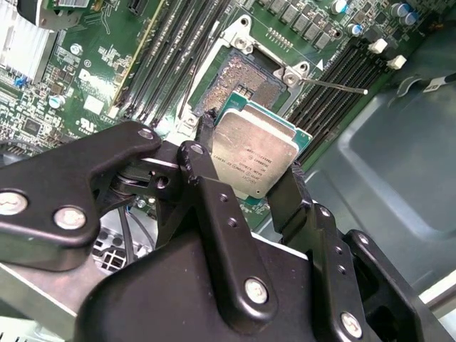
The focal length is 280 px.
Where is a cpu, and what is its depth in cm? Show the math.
Pixel: (255, 151)
Opposite edges: (214, 128), (285, 170)
Span in pixels = sqrt((285 - 214)^2 + (170 - 128)^2) = 82 px
Real span: about 4.3 cm
Depth = focal length * real span / span in pixels = 280 * 4.3 / 82 = 14.7 cm
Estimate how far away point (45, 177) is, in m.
0.068
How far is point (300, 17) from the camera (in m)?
0.193
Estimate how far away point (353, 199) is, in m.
0.195
